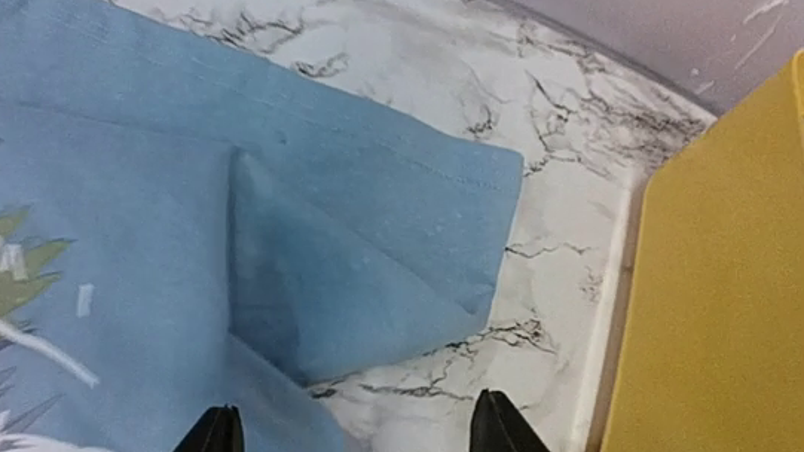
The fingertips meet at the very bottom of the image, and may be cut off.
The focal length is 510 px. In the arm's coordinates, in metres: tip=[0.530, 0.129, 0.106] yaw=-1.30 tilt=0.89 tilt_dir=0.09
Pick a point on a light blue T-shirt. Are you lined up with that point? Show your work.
Light blue T-shirt: at (138, 228)
Going straight down, the gripper lands at: (288, 412)
Gap right in the picture: about -0.059 m
Gap up in the picture: about 0.066 m
Picture right, in the arm's axes = (cos(yaw), sin(yaw)) = (cos(-1.30), sin(-1.30)) = (0.267, -0.964)
Picture up, in the arm's axes = (-sin(yaw), cos(yaw)) = (0.964, 0.267)
Move = gap right * picture right + gap up * picture up = -0.059 * (0.267, -0.964) + 0.066 * (0.964, 0.267) = (0.048, 0.074) m
Target = tip + move = (0.530, 0.129) + (0.048, 0.074) = (0.578, 0.203) m
Distance to move = sqrt(0.048^2 + 0.074^2) = 0.088 m
Lined up (within 0.02 m)? 0.088 >= 0.02, so no
